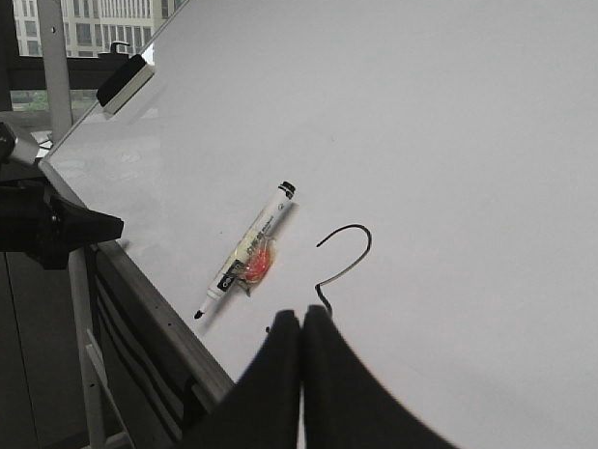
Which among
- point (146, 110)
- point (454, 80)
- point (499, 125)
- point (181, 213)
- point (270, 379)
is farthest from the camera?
point (146, 110)

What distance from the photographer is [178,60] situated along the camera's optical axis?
796 mm

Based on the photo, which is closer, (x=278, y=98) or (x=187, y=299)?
(x=187, y=299)

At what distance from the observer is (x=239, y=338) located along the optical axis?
37.9 centimetres

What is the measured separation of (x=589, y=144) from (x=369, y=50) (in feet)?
0.84

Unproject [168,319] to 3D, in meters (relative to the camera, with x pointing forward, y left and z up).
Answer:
(0.441, 0.120, -0.087)

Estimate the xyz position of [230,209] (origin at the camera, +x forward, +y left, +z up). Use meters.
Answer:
(0.483, 0.070, 0.016)

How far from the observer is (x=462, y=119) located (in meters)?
0.37

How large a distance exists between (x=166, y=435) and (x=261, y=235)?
275 mm

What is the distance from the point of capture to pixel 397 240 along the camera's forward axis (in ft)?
1.12

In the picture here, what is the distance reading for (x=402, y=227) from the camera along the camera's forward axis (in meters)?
0.34

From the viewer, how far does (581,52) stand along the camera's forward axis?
0.34 metres

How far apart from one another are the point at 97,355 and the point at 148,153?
0.60m

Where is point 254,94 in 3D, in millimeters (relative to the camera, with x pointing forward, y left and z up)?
(585, 55, 162)

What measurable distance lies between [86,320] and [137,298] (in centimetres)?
66.7

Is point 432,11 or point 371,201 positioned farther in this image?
point 432,11

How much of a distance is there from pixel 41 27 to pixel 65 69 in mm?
73

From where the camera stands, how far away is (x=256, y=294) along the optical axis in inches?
15.54

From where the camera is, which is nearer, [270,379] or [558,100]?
[270,379]

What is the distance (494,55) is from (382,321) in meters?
0.24

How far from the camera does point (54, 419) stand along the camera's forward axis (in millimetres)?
1230

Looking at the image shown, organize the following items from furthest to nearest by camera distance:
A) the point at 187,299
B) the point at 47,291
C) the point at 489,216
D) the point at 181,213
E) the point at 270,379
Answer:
the point at 47,291 → the point at 181,213 → the point at 187,299 → the point at 489,216 → the point at 270,379

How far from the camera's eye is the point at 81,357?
1129 millimetres
